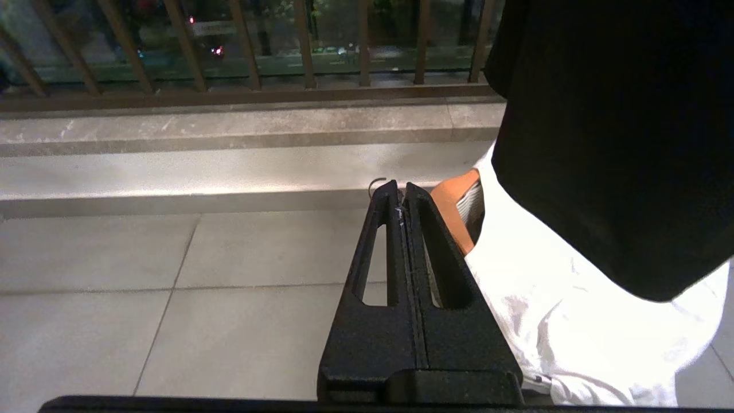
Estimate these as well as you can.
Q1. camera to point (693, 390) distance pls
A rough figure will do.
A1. 747 mm.

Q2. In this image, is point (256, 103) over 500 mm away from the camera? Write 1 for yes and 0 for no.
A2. 1

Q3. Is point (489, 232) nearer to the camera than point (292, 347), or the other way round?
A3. Point (489, 232).

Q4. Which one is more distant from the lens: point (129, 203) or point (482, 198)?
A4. Point (129, 203).

